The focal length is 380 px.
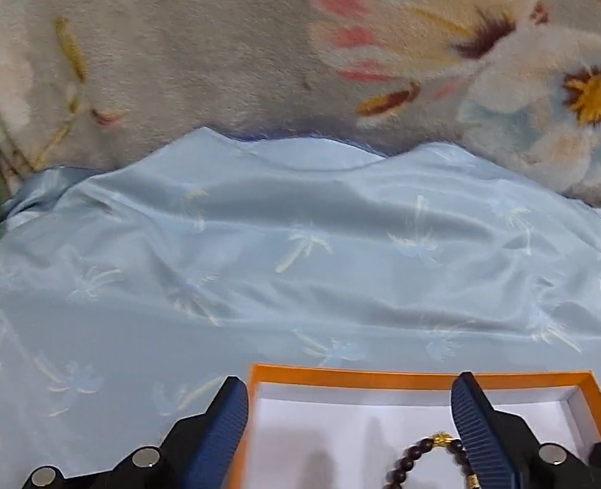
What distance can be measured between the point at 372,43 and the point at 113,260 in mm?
260

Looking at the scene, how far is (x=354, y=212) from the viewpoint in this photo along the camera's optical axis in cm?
27.7

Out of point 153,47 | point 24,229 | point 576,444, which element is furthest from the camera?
point 24,229

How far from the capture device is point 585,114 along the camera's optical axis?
0.27m

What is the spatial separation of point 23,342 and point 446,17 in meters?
0.39

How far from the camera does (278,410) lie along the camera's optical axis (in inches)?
7.62

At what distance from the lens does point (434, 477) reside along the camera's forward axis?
0.16 m

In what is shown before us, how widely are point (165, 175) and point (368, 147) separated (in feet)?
0.59

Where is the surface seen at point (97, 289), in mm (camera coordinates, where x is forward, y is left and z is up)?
(254, 151, -30)

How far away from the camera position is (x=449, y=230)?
268mm

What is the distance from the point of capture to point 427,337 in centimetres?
24.4

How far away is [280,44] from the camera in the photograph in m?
0.28

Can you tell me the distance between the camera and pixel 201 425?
9.5cm

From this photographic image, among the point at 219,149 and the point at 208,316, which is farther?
the point at 219,149

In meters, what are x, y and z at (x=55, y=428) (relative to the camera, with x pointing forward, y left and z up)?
(0.168, 0.145, -0.099)

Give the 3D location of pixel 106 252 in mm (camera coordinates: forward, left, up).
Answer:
(275, 154, -3)

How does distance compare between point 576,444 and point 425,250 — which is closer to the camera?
point 576,444

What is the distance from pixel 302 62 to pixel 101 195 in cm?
21.0

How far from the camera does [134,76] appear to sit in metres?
0.29

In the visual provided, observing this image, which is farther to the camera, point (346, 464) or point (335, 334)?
point (335, 334)

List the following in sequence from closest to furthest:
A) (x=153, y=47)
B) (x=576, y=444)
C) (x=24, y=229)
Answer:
(x=576, y=444), (x=153, y=47), (x=24, y=229)

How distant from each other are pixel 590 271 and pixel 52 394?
403 mm

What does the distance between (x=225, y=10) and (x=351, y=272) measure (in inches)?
8.94
